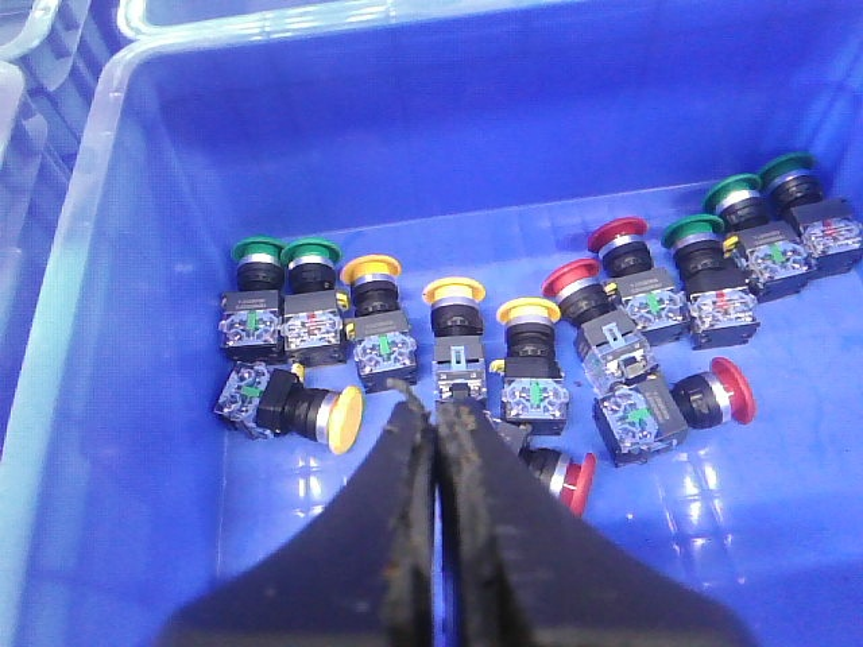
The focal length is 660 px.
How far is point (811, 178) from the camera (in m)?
0.420
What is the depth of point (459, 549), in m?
0.085
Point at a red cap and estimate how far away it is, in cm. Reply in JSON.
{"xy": [630, 225], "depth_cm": 40.8}
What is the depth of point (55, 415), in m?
0.232
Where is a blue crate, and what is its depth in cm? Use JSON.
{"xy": [465, 144], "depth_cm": 40.5}
